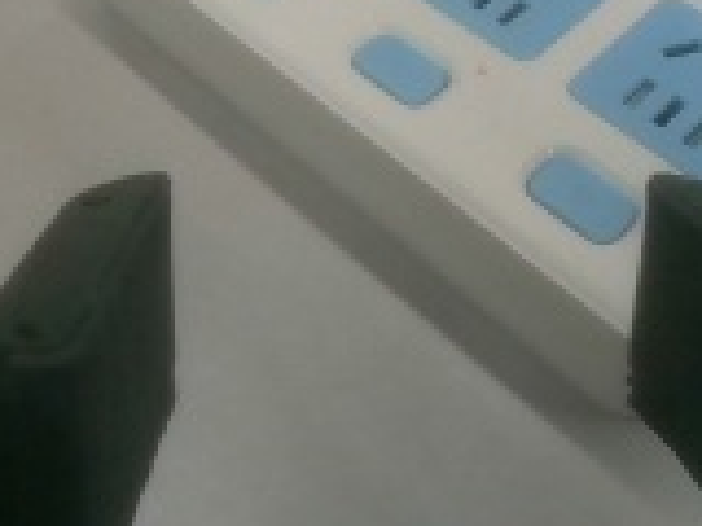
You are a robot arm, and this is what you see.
> The spot at (24, 348) and the spot at (142, 15): distance?
[1] 15 centimeters
[2] 32 centimeters
[3] 65 centimeters
[4] 132 centimeters
[1]
> how far is the spot at (348, 405) from the spot at (686, 295) in real life
[1] 4 centimeters
[2] 9 centimeters
[3] 6 centimeters
[2]
> Does the spot at (348, 405) appear deeper in the image than the spot at (24, 348)?
[1] No
[2] Yes
[2]
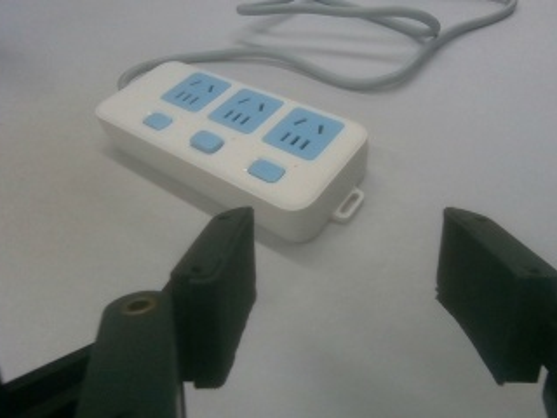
> The spot at (239, 249) and the spot at (145, 302): distance?
[1] 2 centimeters
[2] 4 centimeters
[1]
> how far is the spot at (248, 168) from the spot at (79, 194) in real life
[1] 12 centimeters
[2] 23 centimeters
[1]
> Does the spot at (248, 168) appear deeper in the image than the spot at (145, 302)?
[1] Yes
[2] No
[1]
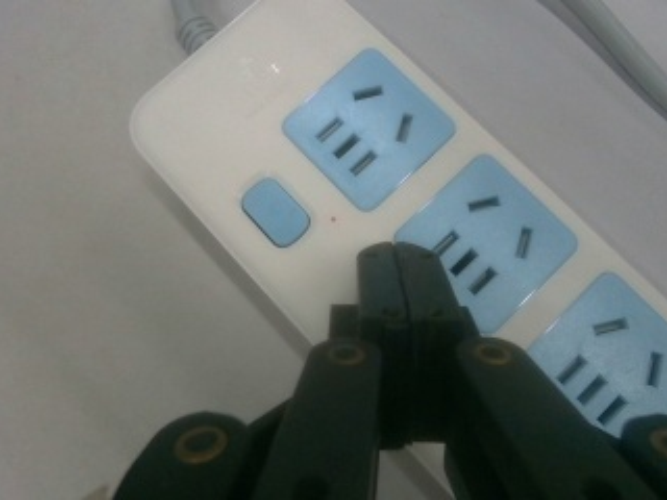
> The spot at (63, 103) and the spot at (611, 361): distance?
[1] 18 centimeters
[2] 11 centimeters
[1]
> how far is the spot at (132, 226) from the spot at (188, 144) in real life
[1] 9 centimeters
[2] 4 centimeters
[3] 18 centimeters
[2]
> Does the spot at (611, 361) appear deeper in the image than the spot at (121, 178)?
[1] No
[2] Yes
[1]
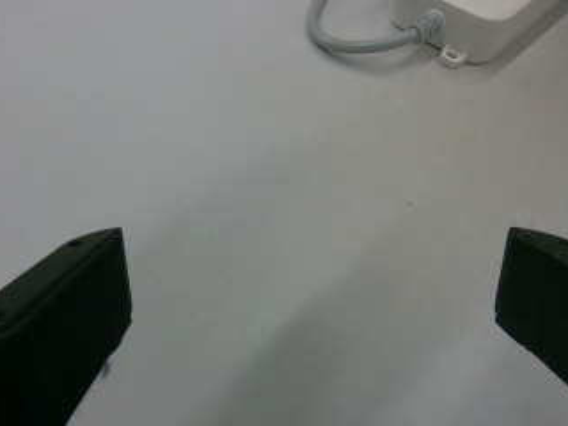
> The spot at (341, 295) and the spot at (107, 281): distance?
[1] 10 centimeters
[2] 15 centimeters
[1]
> how far is the spot at (497, 169) from the spot at (137, 396) in real life
[1] 19 centimeters
[2] 39 centimeters
[1]
> Does the spot at (497, 169) appear deeper in the image than the spot at (341, 295)?
[1] No
[2] Yes
[2]
